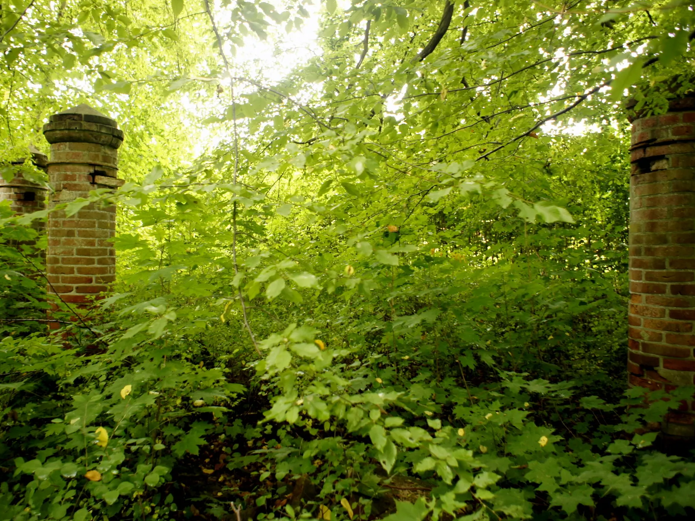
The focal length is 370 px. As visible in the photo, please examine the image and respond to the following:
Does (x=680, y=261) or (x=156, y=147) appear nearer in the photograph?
(x=680, y=261)

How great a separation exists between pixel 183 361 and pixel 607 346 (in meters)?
3.76

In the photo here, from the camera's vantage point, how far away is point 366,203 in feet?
13.8

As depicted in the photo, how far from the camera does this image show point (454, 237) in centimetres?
429

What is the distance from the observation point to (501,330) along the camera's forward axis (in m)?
3.65

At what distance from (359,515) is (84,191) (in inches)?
143

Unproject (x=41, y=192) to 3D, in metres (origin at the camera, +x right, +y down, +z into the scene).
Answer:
(-4.27, -0.95, 4.93)

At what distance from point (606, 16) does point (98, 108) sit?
857cm

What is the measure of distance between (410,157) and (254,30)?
66.4 inches

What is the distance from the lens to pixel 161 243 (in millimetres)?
2456

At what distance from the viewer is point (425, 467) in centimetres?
139

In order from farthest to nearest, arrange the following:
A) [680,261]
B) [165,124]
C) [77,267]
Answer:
[165,124] → [77,267] → [680,261]

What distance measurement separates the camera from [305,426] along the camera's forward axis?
288 centimetres

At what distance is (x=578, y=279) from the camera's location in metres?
4.09

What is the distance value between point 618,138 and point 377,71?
4251 mm

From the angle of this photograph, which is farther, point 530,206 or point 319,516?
point 319,516

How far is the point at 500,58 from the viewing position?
2.60m

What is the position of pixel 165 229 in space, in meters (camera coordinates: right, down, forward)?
(-1.16, -0.20, 2.30)

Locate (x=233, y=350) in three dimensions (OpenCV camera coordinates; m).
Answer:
(-1.09, 0.86, 3.48)

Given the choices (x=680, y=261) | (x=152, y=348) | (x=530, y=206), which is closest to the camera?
(x=530, y=206)

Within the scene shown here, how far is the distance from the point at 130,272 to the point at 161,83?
306 cm

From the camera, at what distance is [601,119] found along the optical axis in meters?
4.27

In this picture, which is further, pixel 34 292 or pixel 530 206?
pixel 34 292
